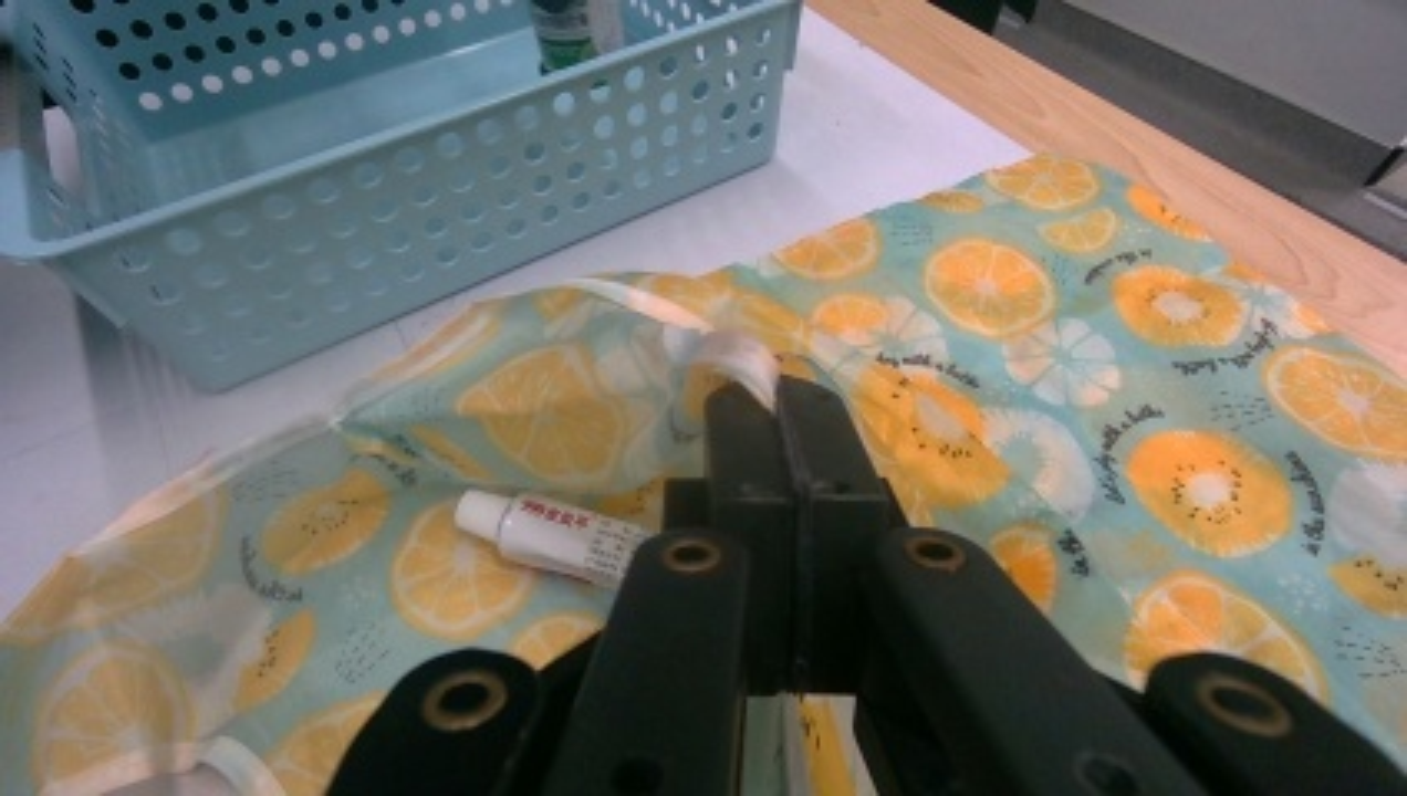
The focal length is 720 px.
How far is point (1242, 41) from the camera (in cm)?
135.2
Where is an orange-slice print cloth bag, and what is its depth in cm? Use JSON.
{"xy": [1126, 419], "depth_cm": 25.4}
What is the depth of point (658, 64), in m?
0.270
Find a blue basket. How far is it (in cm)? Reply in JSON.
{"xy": [340, 157], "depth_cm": 22.9}
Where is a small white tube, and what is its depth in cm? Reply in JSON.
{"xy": [549, 535], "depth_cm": 21.5}
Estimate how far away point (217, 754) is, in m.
0.195
